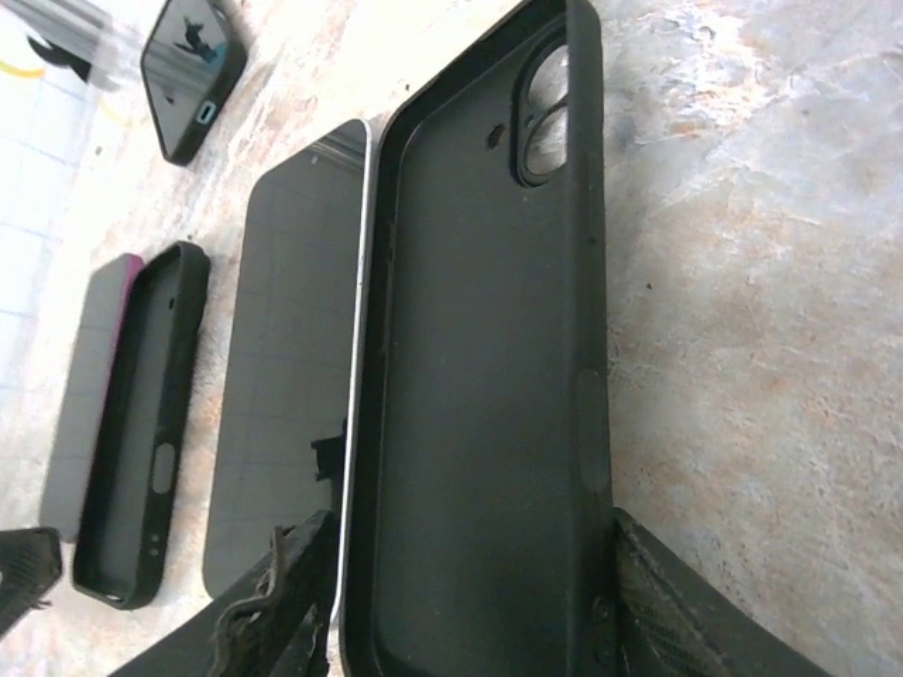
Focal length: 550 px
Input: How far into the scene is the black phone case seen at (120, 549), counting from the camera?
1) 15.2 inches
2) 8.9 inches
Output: 2
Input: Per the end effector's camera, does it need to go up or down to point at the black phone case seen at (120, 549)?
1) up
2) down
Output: 2
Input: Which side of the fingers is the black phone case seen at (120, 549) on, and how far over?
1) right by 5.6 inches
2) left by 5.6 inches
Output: 2
